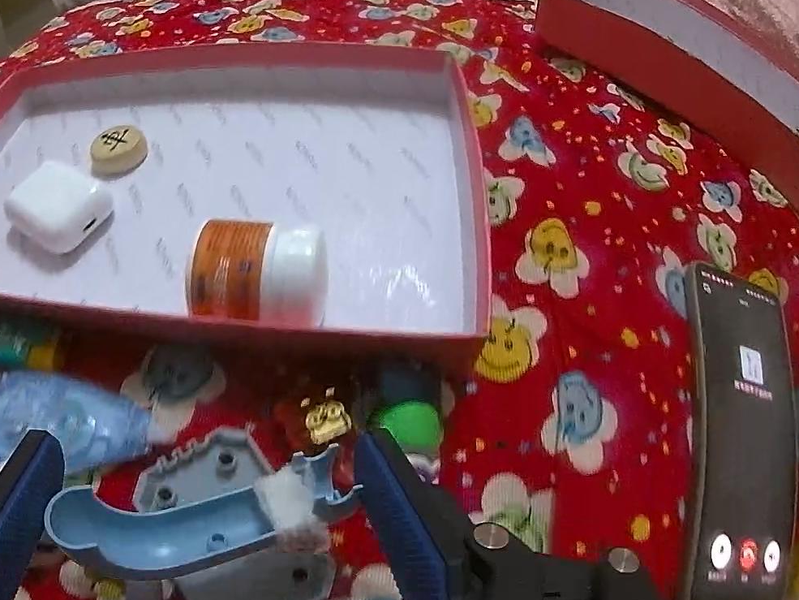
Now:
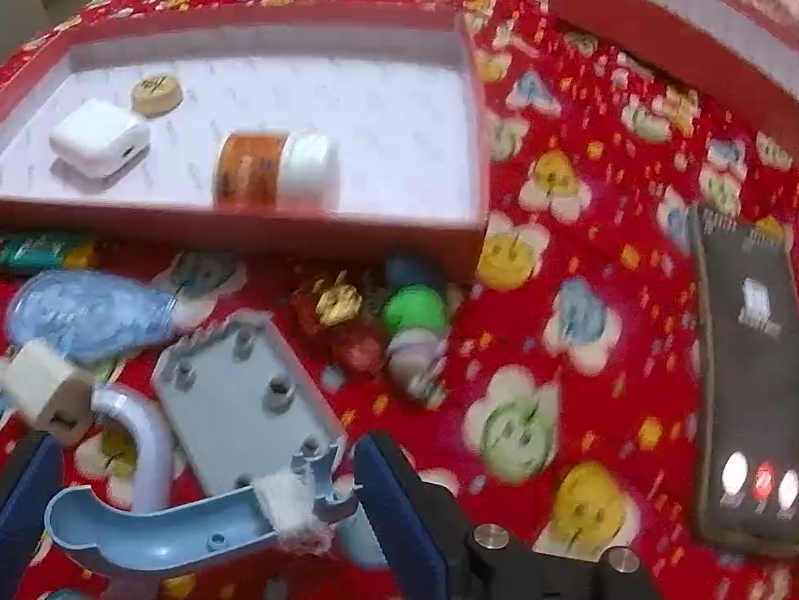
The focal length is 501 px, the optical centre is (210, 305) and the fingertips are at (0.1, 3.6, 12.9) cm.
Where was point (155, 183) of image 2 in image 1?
[121, 263]
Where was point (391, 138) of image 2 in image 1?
[378, 208]
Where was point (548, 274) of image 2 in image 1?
[545, 366]
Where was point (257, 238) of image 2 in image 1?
[237, 342]
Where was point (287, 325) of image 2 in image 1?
[273, 440]
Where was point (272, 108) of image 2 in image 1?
[245, 169]
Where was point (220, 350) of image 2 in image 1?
[202, 467]
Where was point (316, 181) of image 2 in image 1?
[303, 284]
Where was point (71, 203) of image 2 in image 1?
[31, 298]
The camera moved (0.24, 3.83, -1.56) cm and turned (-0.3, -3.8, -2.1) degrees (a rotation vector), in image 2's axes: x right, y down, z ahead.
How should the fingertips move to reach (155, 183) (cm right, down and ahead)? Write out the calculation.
Match in image 1: (121, 263)
Lens distortion: small
Corrected for the turn = (121, 263) rotated by (0.3, 3.8, 2.1) degrees = (157, 258)
Disparity in y = 258 - 183 = 75 px
Pixels from centre = 258 - 305 = -47 px
Depth = (focal length * move down - pixels from centre * move ahead) / disparity = (501 * 3.83 - (-47) * (-1.56)) / 75 = (1918.83 - 73.32) / 75 = 1845.51 / 75 = 24.6 cm
Right of the camera ≈ -2.8 cm
Down from the camera ≈ -6.2 cm
Offset = (right, down, depth) - fingertips = (-2.8, -6.2, 24.6) - (0.1, 3.6, 12.9) = (-2.9, -9.8, 11.7) cm
Between the fingers? no
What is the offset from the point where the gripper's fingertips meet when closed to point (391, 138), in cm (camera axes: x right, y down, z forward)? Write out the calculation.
Match in image 1: (378, 208)
Lens distortion: too large to triangulate
Depth ≈ 22.0 cm
Right of the camera ≈ 8.7 cm
Down from the camera ≈ -8.0 cm
Offset = (right, down, depth) - fingertips = (8.7, -8.0, 22.0) - (0.1, 3.6, 12.9) = (8.6, -11.6, 9.1) cm
Between the fingers? no
